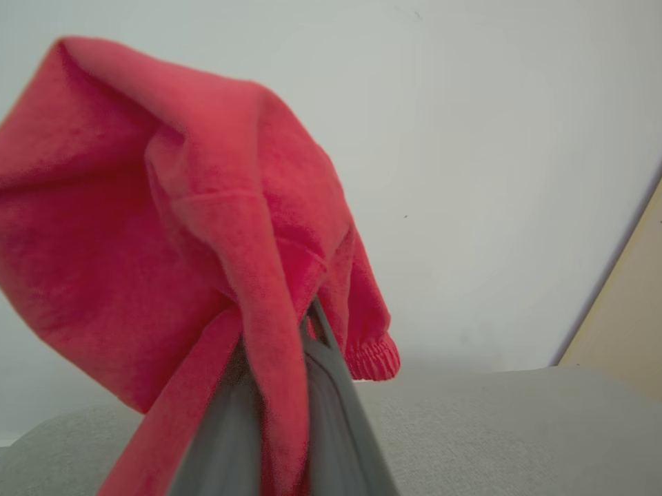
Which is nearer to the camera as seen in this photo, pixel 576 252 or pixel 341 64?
pixel 341 64

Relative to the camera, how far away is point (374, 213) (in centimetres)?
56.6

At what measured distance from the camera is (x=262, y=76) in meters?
0.43

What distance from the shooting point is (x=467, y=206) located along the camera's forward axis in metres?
0.63

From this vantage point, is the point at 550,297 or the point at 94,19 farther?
the point at 550,297

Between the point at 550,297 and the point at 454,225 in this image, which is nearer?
the point at 454,225

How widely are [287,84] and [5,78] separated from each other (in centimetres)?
31.5

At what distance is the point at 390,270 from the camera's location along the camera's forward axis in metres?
0.61

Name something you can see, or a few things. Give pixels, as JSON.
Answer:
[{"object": "grey seat", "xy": [507, 427]}, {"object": "clothing", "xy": [163, 228]}]

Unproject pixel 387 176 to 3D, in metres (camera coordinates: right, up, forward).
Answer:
(0.085, 0.113, 0.553)

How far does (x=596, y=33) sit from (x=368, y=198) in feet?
1.56

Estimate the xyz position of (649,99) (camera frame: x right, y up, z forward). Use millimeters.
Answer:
(606, 283, 694)

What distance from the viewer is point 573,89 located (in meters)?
0.64

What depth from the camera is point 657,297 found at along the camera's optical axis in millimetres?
761

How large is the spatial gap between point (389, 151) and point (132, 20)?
0.37m

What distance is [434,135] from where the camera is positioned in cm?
56.3

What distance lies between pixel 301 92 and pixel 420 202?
26.7 centimetres

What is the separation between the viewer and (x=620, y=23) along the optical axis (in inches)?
24.58
